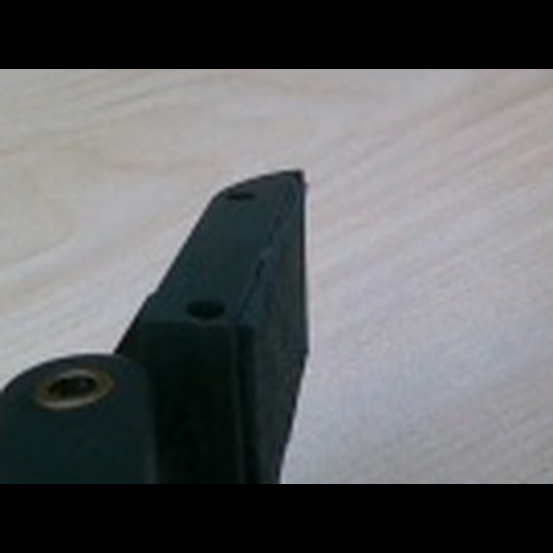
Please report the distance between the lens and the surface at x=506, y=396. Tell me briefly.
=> About 15.4 centimeters from the camera.
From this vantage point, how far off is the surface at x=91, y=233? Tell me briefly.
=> Estimated at 18.4 centimeters.
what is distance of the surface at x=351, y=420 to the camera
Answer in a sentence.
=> It's roughly 15.6 centimeters from the lens.
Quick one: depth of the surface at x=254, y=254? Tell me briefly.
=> Roughly 9.3 centimeters.
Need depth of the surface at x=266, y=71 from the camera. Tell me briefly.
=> 20.2 centimeters from the camera.
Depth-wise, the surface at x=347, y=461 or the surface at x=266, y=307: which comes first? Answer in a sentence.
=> The surface at x=266, y=307 is the nearer one.
